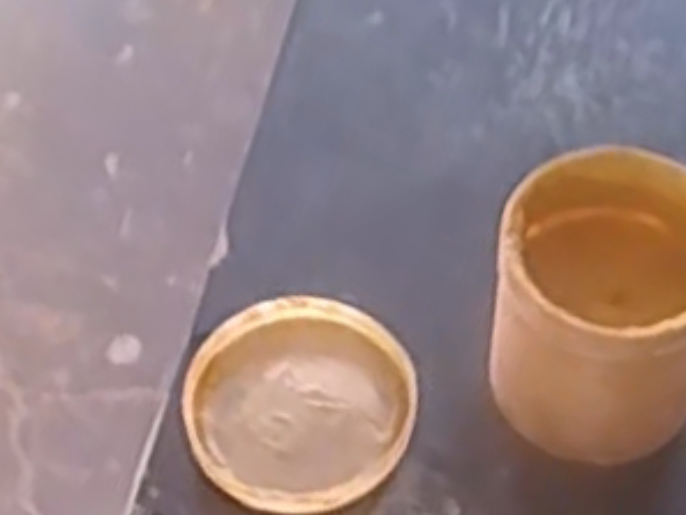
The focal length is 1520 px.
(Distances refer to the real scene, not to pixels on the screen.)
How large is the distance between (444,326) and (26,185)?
60.2 cm

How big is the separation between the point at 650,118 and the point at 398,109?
110 millimetres

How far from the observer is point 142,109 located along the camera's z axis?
116.3cm

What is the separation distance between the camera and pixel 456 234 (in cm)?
62.4

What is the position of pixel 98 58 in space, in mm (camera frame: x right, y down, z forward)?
(-189, -155, 1193)

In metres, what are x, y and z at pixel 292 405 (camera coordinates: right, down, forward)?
(-0.019, 0.055, 0.571)

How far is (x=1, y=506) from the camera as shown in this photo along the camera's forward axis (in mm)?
971

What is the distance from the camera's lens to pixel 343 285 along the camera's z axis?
61.1 cm

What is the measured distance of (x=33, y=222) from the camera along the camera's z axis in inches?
43.74

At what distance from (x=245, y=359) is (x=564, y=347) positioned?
13.6 cm

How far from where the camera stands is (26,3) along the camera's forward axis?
4.034 feet

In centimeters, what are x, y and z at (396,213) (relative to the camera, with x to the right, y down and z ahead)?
(2.2, -1.8, 63.0)

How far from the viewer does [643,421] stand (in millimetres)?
541

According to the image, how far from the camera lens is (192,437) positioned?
0.564 metres

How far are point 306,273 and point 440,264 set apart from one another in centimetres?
5.4

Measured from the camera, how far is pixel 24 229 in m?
1.108
